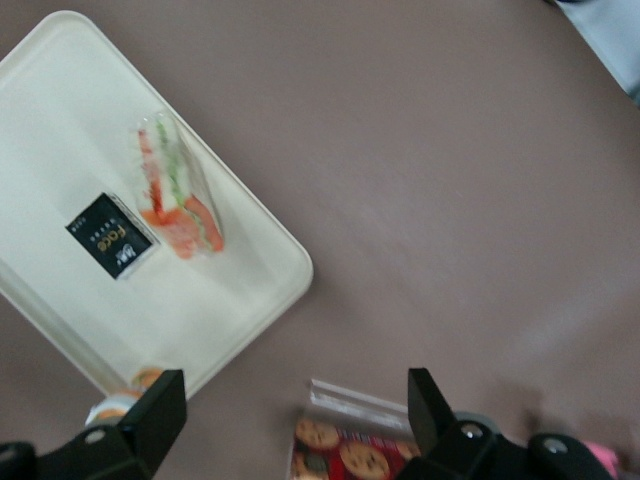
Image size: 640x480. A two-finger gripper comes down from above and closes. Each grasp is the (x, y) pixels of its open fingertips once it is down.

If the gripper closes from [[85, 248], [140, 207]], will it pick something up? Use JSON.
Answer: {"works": true}

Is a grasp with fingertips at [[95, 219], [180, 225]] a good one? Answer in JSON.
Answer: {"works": false, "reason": "finger_hits_object"}

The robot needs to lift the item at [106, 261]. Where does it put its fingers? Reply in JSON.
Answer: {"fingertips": [[89, 261], [134, 191]]}

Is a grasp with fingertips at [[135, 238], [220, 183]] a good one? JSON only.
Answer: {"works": true}

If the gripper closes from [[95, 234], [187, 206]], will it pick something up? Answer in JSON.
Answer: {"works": false, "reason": "finger_hits_object"}

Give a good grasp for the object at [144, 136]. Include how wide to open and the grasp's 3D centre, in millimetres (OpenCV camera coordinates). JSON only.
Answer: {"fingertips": [[135, 211], [210, 181]], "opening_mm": 70, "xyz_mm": [-132, -38, 334]}

